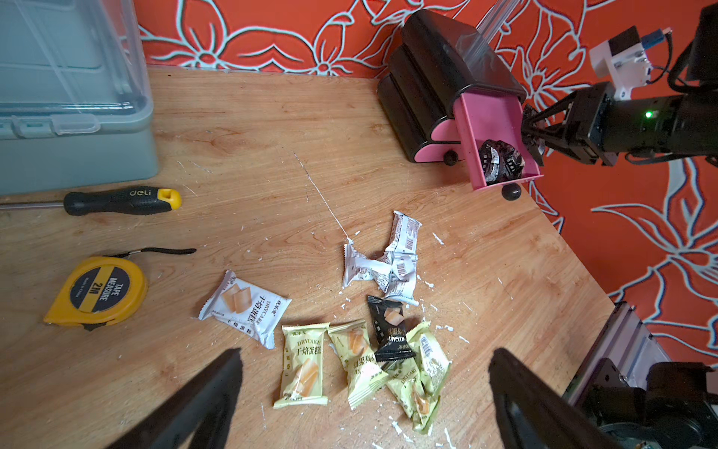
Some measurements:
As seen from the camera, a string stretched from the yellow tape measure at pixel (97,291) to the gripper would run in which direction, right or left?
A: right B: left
A
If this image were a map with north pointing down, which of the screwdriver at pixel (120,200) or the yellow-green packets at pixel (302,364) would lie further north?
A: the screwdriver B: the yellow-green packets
B
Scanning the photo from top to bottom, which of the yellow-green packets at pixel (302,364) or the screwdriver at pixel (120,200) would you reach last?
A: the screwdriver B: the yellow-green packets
B
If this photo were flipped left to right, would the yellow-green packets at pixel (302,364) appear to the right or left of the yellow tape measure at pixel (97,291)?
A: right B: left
B
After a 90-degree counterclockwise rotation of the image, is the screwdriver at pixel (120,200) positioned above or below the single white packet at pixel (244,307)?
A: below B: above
A
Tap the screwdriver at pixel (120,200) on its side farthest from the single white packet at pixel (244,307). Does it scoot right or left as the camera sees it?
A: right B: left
A
